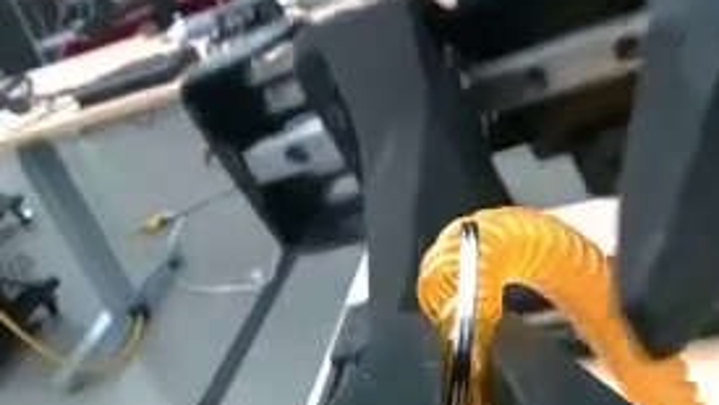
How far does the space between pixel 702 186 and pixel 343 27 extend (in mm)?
82

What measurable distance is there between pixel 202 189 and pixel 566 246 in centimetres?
347.1

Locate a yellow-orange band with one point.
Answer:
(547, 249)

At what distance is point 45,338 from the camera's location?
281.3cm

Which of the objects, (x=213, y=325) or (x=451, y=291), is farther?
(x=213, y=325)

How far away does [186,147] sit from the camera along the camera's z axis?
4.002 metres

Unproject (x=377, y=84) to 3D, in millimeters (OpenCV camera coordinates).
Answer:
(4, -22, 159)

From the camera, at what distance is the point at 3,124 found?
2120 mm

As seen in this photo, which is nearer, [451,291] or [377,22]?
[451,291]

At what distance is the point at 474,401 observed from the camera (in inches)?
3.68

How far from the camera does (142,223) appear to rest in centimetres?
341.3

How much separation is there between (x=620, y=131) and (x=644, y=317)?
8.5 cm

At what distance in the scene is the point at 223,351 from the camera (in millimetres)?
2363

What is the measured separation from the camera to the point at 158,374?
2.397 m

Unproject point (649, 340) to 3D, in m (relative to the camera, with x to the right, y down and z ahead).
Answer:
(0.035, 0.017, 0.101)

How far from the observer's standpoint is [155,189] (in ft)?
12.097

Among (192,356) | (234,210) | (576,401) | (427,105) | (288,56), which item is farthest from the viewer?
(234,210)
